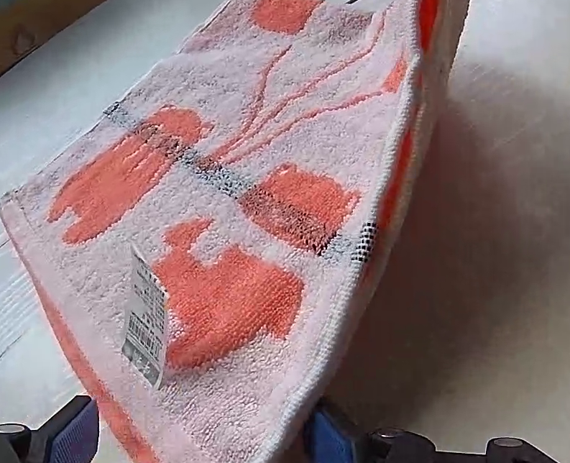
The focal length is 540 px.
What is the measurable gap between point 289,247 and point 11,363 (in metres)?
0.14

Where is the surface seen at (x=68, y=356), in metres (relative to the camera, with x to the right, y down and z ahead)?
(-0.090, 0.052, 0.209)

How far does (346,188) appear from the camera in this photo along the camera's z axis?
206 mm

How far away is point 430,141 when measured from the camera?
0.739 feet

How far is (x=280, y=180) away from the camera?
224mm

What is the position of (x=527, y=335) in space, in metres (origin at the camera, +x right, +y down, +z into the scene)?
(0.079, 0.031, 0.158)

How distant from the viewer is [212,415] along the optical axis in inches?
6.50

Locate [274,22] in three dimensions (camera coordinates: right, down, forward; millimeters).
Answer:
(-3, -128, 315)

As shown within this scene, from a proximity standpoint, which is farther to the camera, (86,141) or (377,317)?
(86,141)

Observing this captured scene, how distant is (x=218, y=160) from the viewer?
0.823 ft

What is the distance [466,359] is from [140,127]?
0.720 feet

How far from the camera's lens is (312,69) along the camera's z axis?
273 millimetres

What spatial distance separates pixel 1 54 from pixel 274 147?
570mm

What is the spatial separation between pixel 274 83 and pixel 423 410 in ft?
0.61

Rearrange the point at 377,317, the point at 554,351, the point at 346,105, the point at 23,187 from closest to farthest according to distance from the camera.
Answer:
1. the point at 554,351
2. the point at 377,317
3. the point at 346,105
4. the point at 23,187

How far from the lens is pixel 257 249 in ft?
0.67

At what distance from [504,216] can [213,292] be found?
0.370 ft

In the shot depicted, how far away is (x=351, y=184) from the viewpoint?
20.7cm

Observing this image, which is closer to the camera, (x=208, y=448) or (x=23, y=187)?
(x=208, y=448)

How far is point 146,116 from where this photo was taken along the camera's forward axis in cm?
30.2

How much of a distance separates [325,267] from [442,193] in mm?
59

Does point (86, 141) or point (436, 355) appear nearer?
point (436, 355)

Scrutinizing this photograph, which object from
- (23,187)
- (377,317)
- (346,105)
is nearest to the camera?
(377,317)
